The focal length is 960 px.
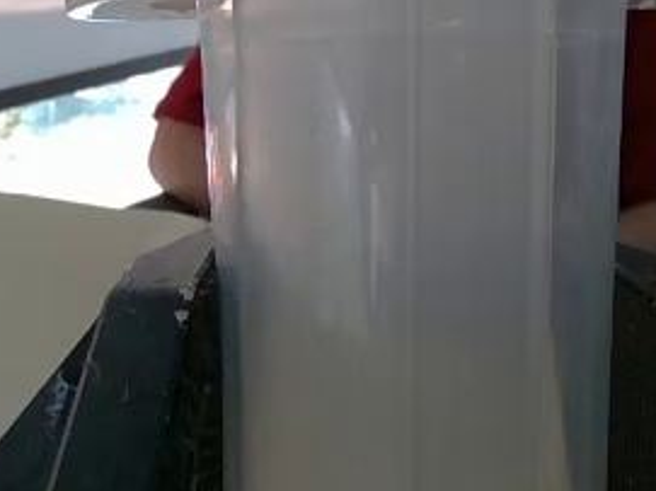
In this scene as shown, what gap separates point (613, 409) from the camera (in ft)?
0.28

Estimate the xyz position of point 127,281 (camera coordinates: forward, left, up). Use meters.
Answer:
(0.084, 0.018, -0.003)

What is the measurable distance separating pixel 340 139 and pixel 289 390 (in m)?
0.02

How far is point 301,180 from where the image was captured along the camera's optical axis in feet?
0.26

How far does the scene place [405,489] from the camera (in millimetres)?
81

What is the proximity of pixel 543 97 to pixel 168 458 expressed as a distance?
0.04 meters

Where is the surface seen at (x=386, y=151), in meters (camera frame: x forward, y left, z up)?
(0.076, -0.005, 0.008)

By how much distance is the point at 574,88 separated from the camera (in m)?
0.08

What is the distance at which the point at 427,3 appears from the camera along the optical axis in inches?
2.83

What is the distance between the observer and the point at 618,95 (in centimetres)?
8.1

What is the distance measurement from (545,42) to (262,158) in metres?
0.03

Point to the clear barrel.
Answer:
[415,376]

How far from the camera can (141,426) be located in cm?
6.6

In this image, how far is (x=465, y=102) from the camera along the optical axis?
74 millimetres

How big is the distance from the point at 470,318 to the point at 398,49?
22mm
